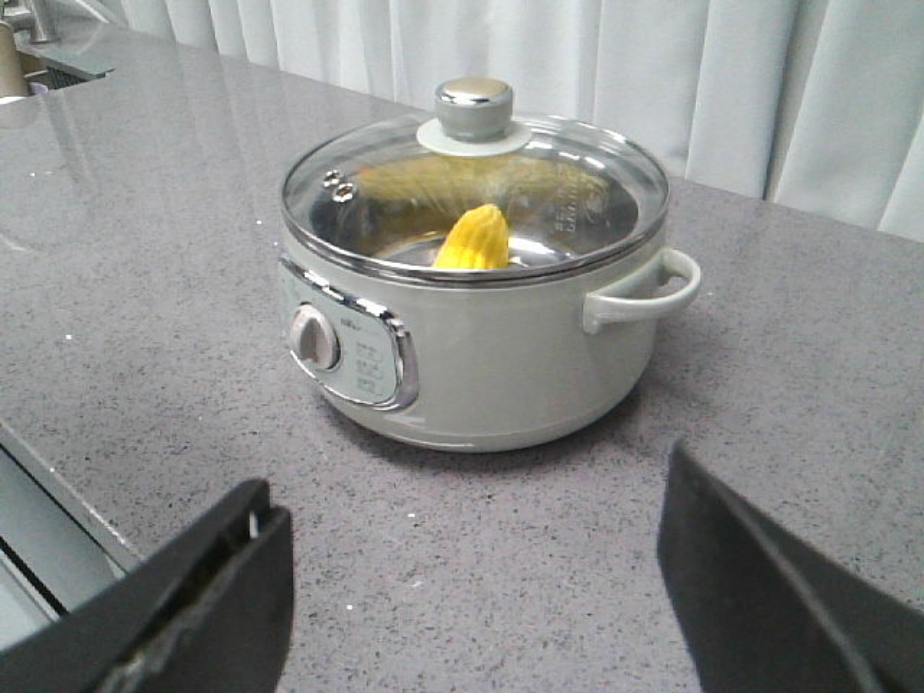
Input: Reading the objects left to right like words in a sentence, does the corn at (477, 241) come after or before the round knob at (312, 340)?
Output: After.
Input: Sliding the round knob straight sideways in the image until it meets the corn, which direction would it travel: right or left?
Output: Right.
